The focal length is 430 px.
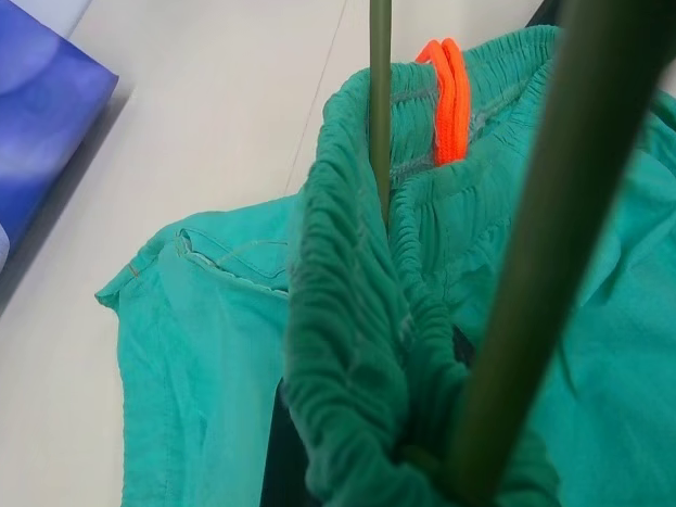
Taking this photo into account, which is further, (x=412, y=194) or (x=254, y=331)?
(x=254, y=331)

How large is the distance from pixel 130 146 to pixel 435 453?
1.288ft

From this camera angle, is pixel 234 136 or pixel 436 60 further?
pixel 234 136

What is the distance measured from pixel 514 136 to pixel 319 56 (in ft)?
0.754

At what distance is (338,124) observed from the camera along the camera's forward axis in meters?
0.096

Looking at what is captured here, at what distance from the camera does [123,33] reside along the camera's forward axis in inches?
19.26

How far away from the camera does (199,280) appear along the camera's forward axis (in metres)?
0.220

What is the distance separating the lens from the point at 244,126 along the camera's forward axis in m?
0.328

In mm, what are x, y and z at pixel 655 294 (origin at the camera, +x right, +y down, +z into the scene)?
(114, 15, 151)

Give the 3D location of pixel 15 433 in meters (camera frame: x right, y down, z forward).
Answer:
(-0.218, 0.122, 0.282)

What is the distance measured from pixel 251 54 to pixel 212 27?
83 millimetres

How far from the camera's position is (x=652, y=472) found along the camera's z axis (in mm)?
132

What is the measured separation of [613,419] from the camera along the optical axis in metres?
0.141

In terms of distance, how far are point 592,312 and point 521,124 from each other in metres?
0.074

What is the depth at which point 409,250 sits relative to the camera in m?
0.095

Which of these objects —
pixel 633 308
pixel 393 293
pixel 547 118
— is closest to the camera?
pixel 547 118

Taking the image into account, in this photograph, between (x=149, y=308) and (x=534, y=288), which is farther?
(x=149, y=308)

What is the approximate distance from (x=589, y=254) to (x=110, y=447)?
0.912 ft

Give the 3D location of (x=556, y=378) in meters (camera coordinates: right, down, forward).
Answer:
(0.077, 0.044, 0.150)

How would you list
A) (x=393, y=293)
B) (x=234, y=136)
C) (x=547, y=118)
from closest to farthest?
1. (x=547, y=118)
2. (x=393, y=293)
3. (x=234, y=136)

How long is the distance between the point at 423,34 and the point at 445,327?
10.92 inches

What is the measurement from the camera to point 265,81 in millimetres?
344

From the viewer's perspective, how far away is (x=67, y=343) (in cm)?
30.1
